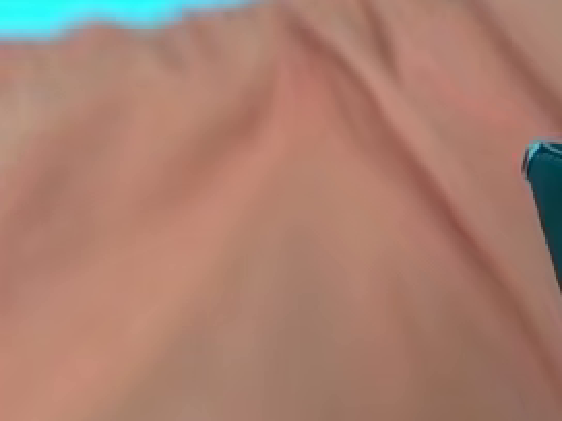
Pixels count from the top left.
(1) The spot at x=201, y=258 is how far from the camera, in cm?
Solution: 24.5
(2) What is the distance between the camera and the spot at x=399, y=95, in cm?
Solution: 27.4
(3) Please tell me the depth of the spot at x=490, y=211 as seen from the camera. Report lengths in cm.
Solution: 24.6
